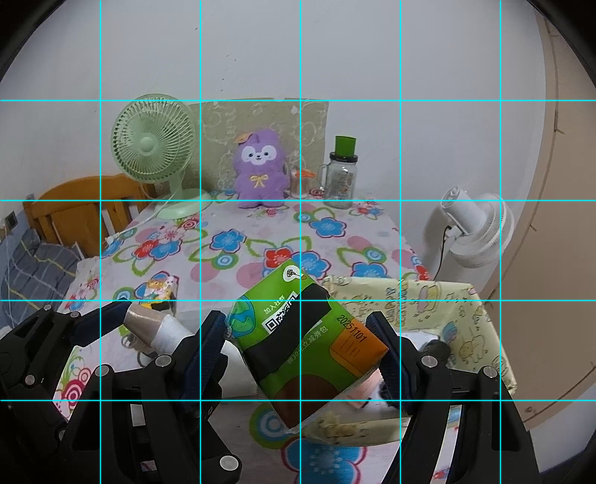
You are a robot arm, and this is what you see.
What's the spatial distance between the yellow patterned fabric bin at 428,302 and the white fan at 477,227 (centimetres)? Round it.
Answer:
about 58 centimetres
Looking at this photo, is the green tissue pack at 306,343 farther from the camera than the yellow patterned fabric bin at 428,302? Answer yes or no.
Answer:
no
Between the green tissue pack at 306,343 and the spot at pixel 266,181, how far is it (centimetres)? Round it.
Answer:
about 52 centimetres
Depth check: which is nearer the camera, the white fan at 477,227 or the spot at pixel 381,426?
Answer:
the spot at pixel 381,426
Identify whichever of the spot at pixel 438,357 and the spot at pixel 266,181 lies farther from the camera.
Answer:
the spot at pixel 266,181
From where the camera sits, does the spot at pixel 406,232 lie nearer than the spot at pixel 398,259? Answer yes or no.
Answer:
no
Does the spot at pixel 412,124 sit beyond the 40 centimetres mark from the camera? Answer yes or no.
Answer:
yes
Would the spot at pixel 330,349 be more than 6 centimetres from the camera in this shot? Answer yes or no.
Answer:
yes
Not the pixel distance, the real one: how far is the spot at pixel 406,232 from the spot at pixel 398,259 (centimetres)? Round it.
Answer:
about 47 centimetres
